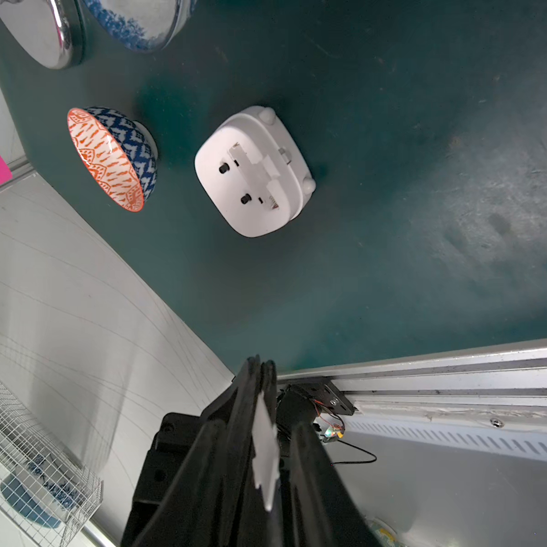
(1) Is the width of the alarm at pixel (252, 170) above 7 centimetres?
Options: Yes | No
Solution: Yes
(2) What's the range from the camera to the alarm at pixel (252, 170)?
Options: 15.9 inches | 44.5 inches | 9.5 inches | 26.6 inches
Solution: 9.5 inches
